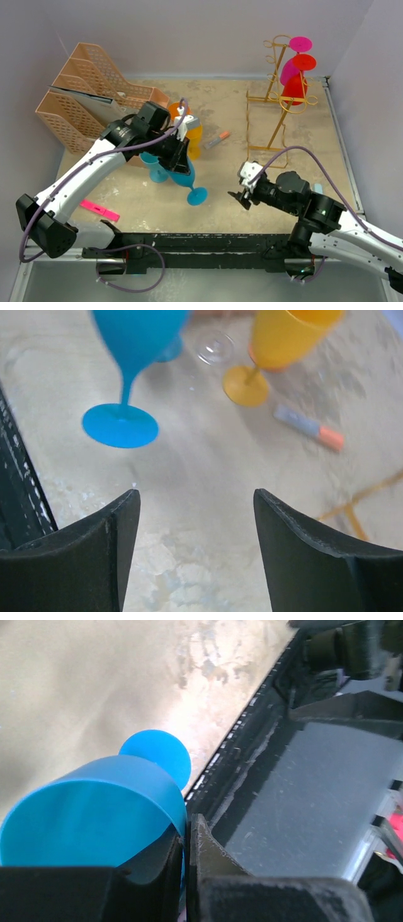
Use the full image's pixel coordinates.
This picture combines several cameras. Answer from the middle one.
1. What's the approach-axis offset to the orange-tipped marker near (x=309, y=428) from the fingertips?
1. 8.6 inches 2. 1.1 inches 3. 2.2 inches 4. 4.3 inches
1
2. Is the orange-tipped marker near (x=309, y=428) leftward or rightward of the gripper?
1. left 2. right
2
